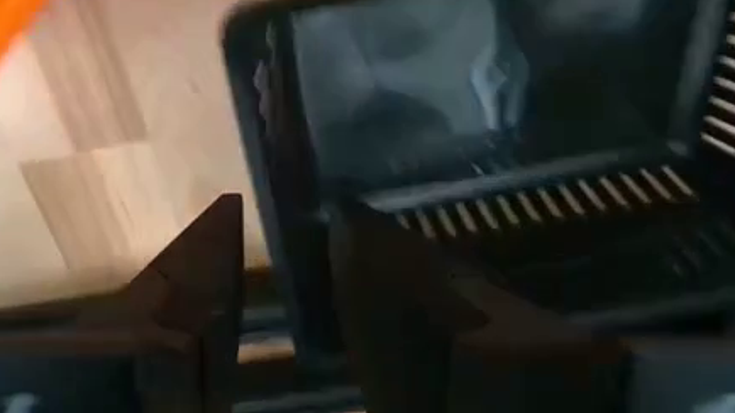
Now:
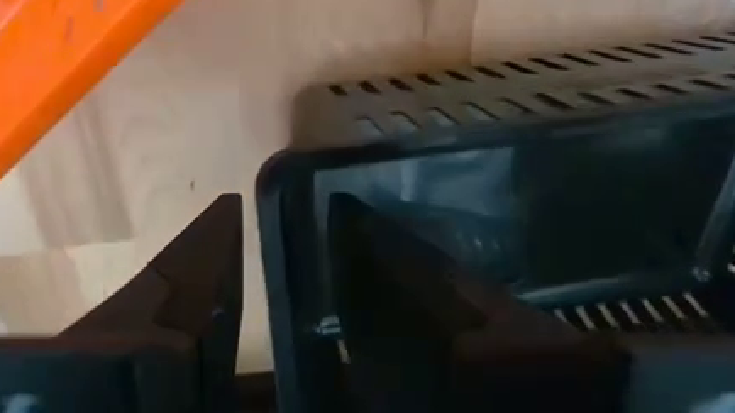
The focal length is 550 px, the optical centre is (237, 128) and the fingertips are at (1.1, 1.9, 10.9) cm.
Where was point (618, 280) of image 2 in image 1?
[595, 157]
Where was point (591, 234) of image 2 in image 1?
[563, 111]
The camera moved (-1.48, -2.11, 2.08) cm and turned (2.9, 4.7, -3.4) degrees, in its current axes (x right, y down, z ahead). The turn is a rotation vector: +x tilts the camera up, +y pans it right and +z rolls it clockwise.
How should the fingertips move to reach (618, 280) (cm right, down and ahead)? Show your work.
Same point in image 1: (595, 157)
Lens distortion: small
Without the rotation = (595, 157) rotated by (-2.9, -4.7, 3.4) degrees = (532, 202)
Parallax in x = 532 − 618 = -86 px
Pixels from centre = 532 − 237 = 295 px
Depth = (focal length × move right − pixels from centre × move ahead) ÷ parallax = (550 × (-1.48) − 295 × 2.08) ÷ (-86) = (-814 − 613.6) ÷ (-86) = -1427.6 ÷ (-86) = 16.6 cm
Right of the camera ≈ 11.7 cm
Down from the camera ≈ 4.6 cm
Offset = (right, down, depth) − fingertips = (11.7, 4.6, 16.6) − (1.1, 1.9, 10.9) = (10.6, 2.7, 5.7) cm
Between the fingers? no
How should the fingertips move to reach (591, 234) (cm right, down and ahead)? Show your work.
Same point in image 1: (563, 111)
Lens distortion: small
Without the rotation = (563, 111) rotated by (-2.9, -4.7, 3.4) degrees = (505, 156)
Parallax in x = 505 − 591 = -86 px
Pixels from centre = 505 − 237 = 268 px
Depth = (focal length × move right − pixels from centre × move ahead) ÷ parallax = (550 × (-1.48) − 268 × 2.08) ÷ (-86) = (-814 − 557.44) ÷ (-86) = -1371.44 ÷ (-86) = 15.9 cm
Right of the camera ≈ 10.4 cm
Down from the camera ≈ 3.1 cm
Offset = (right, down, depth) − fingertips = (10.4, 3.1, 15.9) − (1.1, 1.9, 10.9) = (9.3, 1.2, 5.0) cm
Between the fingers? no
